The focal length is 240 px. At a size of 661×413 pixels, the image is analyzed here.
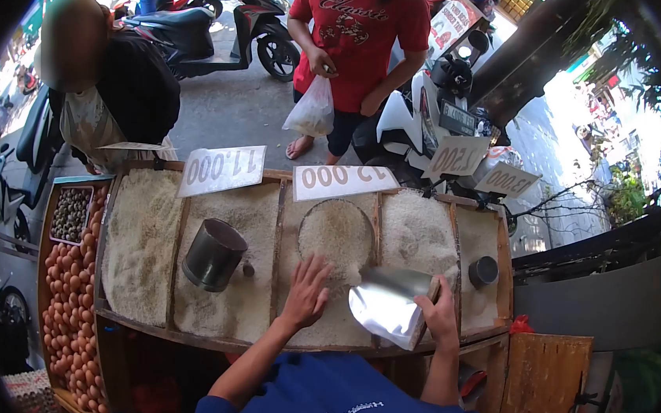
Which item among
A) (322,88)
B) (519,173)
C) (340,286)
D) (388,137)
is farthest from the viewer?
(388,137)

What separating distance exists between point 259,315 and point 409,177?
3.659 feet

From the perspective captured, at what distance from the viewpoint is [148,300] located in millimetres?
505

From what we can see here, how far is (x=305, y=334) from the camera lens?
2.034ft

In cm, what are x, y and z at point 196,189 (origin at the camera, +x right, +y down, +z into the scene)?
(-30.0, -4.1, 48.1)

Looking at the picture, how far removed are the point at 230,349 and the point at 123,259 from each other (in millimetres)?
409

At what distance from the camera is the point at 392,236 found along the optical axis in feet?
2.288

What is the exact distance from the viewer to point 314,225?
1.842 feet

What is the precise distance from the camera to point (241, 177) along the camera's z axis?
0.489 meters

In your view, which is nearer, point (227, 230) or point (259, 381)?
point (259, 381)

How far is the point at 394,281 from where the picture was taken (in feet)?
1.559

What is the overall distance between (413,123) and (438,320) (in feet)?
3.009

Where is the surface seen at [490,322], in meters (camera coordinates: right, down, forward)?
(0.632, 0.450, 0.719)

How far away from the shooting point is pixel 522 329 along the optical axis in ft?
1.919

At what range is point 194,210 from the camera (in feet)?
2.146

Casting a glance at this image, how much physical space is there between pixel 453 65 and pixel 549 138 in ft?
12.727

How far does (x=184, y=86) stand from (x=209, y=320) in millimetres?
2031

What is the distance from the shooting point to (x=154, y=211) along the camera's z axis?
1.912 feet

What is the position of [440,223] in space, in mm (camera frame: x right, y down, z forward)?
(354, 52, 724)

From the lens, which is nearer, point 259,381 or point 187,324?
point 259,381

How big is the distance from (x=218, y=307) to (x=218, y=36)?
2717 millimetres

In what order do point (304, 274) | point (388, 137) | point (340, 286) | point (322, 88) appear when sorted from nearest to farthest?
point (304, 274)
point (340, 286)
point (322, 88)
point (388, 137)
